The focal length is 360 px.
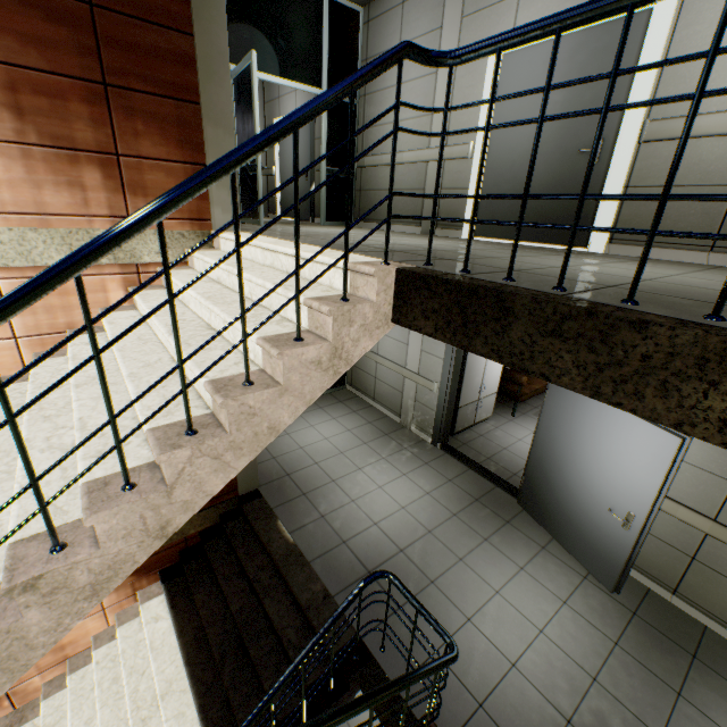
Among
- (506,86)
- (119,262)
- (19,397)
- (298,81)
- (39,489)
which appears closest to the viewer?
(39,489)

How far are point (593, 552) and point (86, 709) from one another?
588 centimetres

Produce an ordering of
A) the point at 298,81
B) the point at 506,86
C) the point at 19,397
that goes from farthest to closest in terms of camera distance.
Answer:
1. the point at 298,81
2. the point at 506,86
3. the point at 19,397

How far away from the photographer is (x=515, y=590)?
158 inches

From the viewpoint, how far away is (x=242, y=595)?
4.15m

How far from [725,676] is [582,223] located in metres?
4.56

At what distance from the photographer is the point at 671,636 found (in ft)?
12.0

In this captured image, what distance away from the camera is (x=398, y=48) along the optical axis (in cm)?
161

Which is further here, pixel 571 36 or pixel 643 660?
pixel 571 36

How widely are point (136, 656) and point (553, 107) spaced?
7.71 m

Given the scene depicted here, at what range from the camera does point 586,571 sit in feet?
14.1

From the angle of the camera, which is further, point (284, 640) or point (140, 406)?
point (284, 640)

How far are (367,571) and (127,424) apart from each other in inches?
128

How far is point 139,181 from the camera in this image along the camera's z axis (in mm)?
3285

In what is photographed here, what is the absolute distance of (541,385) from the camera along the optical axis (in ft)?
25.6

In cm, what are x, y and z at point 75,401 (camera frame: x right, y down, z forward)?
(-172, 23, 217)

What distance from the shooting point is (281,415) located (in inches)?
70.3

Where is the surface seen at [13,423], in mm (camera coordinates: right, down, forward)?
(-1184, 202, 1229)

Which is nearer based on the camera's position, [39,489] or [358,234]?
[39,489]

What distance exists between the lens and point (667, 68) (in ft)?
10.6

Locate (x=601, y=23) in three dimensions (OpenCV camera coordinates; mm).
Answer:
(2295, -3281, 3506)

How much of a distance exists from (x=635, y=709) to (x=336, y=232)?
5680mm

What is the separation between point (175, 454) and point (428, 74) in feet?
19.6
